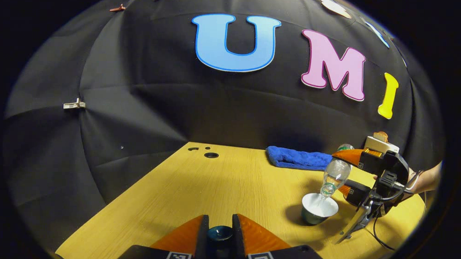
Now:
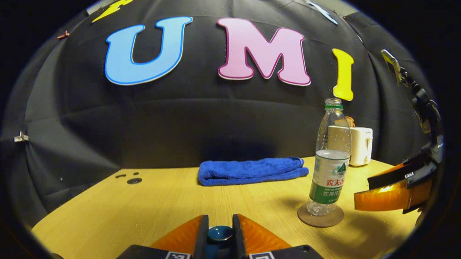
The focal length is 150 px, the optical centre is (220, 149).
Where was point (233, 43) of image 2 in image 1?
[315, 55]
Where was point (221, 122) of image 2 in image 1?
[294, 117]
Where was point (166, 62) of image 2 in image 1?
[261, 58]
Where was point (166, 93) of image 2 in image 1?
[256, 85]
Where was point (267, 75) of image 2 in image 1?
[335, 87]
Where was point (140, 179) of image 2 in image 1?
[216, 154]
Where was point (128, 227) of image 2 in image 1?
[234, 194]
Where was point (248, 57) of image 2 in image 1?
[324, 69]
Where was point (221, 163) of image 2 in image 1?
[286, 150]
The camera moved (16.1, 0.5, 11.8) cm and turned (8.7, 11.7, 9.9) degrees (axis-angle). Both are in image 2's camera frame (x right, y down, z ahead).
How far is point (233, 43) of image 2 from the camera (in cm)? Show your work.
Match in image 1: (315, 55)
Lens distortion: too large to triangulate
Depth by eye ≈ 38.4 cm
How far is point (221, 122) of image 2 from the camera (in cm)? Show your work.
Match in image 1: (294, 117)
Lens distortion: too large to triangulate
Depth by eye ≈ 51.0 cm
